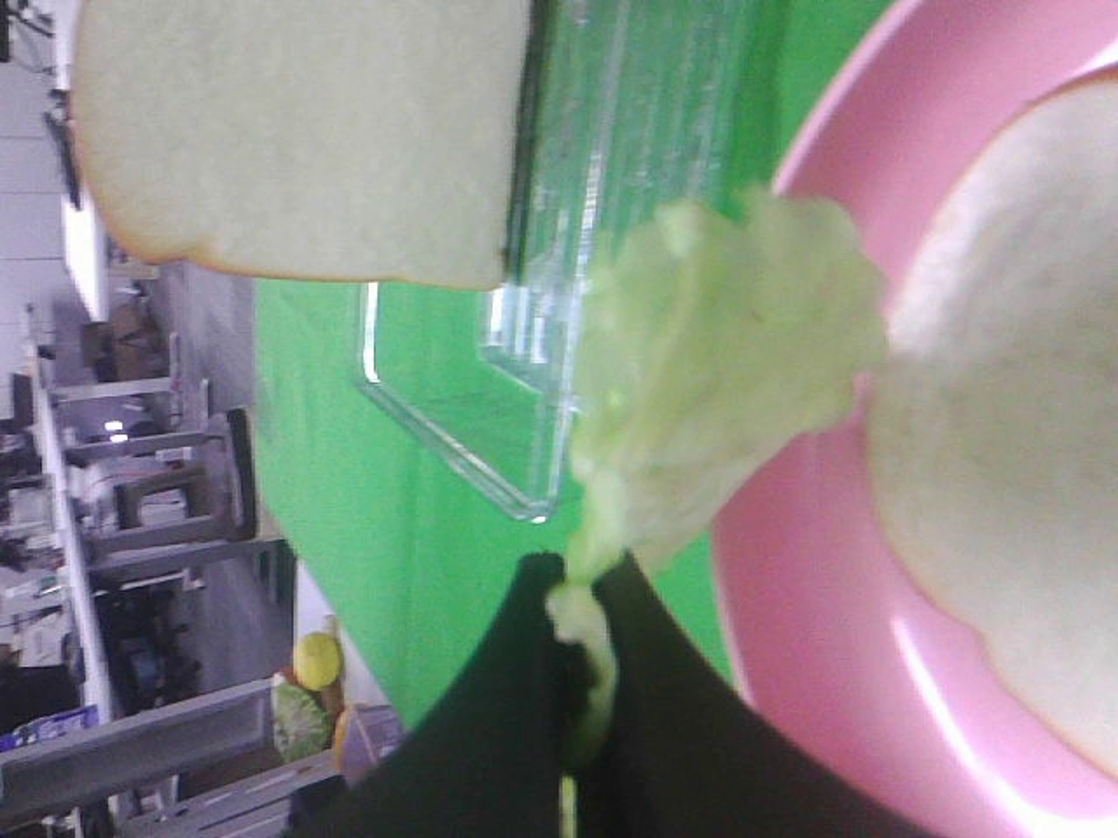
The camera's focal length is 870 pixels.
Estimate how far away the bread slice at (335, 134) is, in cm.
25.3
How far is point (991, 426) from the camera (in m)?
0.138
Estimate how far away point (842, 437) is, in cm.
16.4
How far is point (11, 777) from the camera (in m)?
1.131
